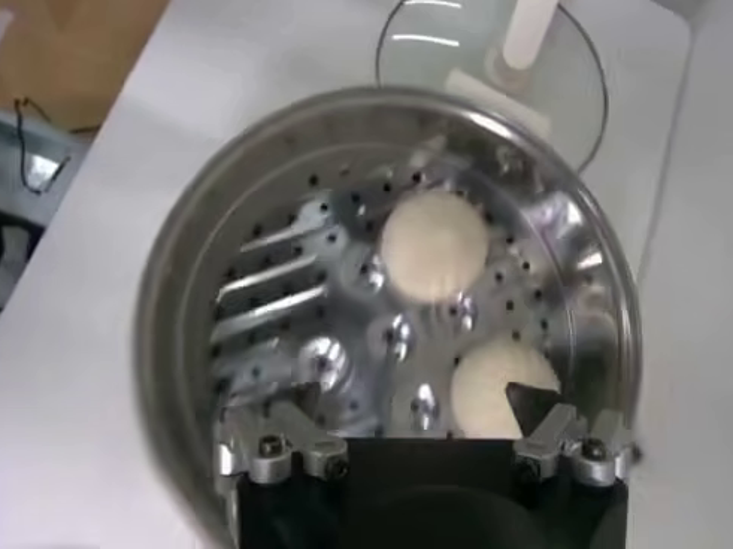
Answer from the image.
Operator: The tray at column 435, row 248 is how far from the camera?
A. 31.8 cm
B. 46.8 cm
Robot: A
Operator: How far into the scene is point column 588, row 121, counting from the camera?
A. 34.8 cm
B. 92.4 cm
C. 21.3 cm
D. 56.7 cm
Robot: D
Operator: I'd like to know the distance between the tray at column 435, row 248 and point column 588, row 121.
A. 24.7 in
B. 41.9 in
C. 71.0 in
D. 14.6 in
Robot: D
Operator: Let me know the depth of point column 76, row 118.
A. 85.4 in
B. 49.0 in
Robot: B
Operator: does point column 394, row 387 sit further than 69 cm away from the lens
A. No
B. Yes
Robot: A
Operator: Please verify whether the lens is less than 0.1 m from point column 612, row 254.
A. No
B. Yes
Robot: A
